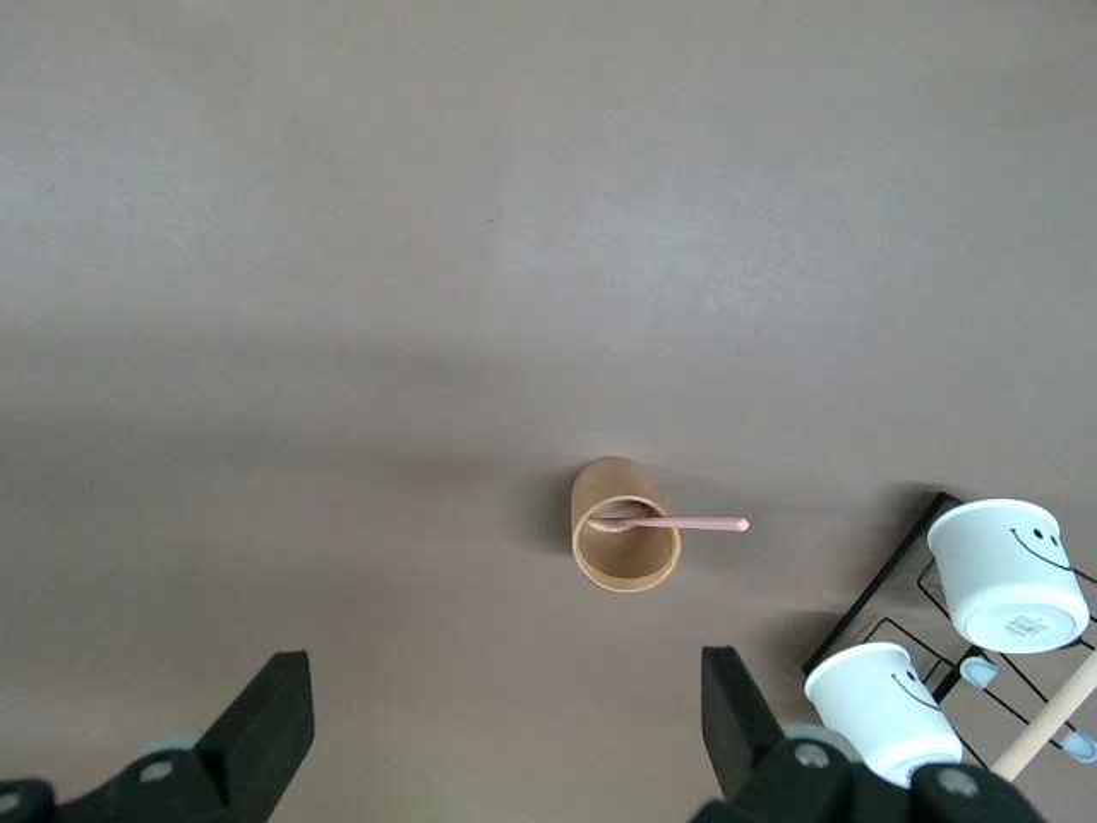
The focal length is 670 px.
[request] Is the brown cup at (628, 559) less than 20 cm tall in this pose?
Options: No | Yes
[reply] Yes
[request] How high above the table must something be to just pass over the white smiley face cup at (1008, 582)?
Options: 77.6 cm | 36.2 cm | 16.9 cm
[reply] 16.9 cm
